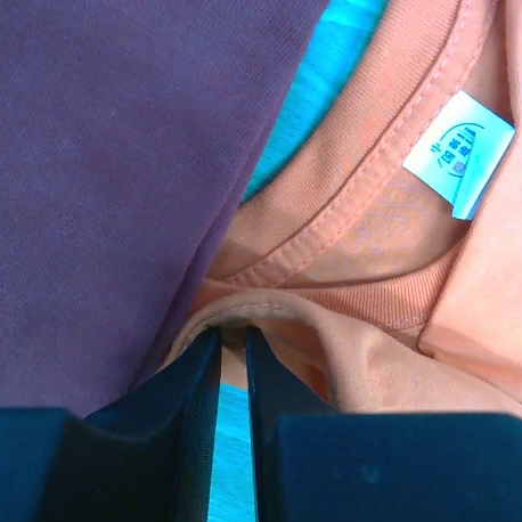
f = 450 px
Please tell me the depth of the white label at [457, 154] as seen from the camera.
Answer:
Somewhere near 128 mm.
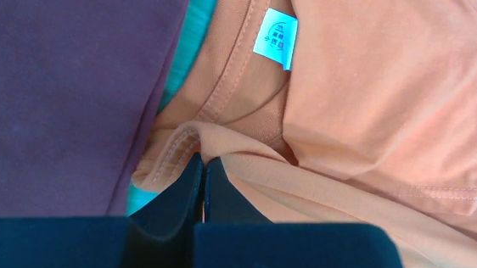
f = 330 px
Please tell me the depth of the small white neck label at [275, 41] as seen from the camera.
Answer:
Somewhere near 185 mm.
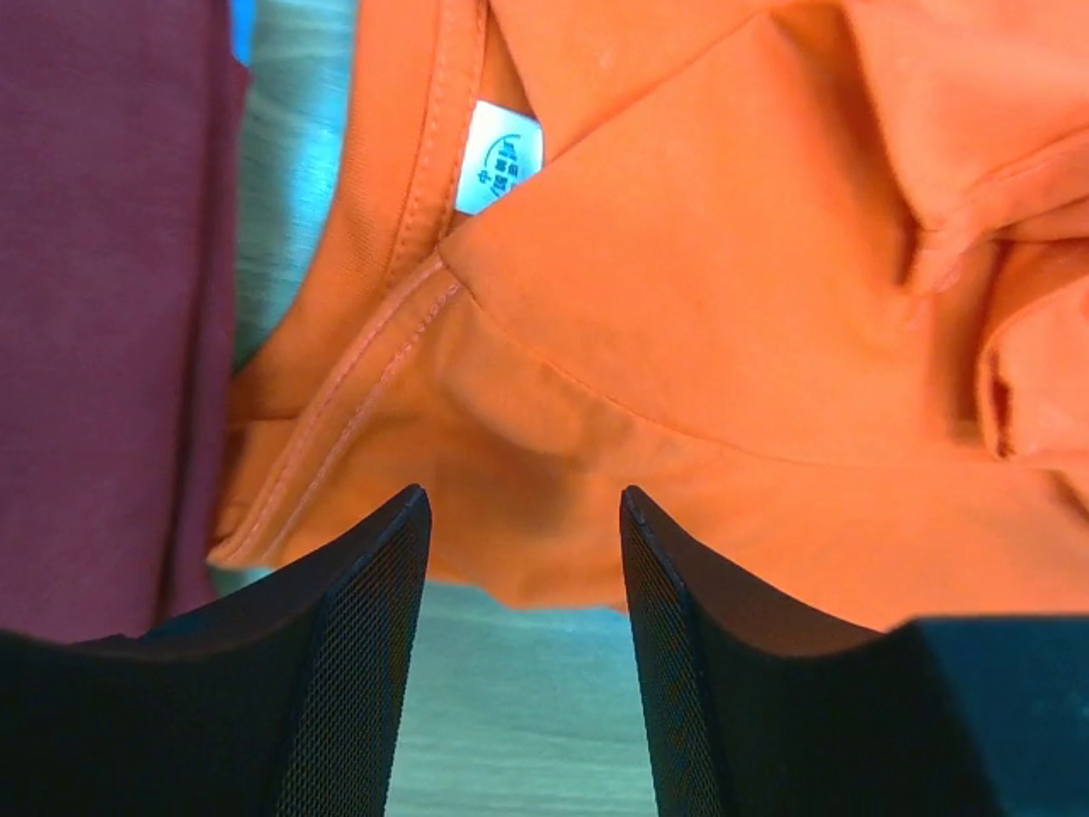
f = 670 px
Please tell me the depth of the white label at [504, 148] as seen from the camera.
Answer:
Somewhere near 156 mm.
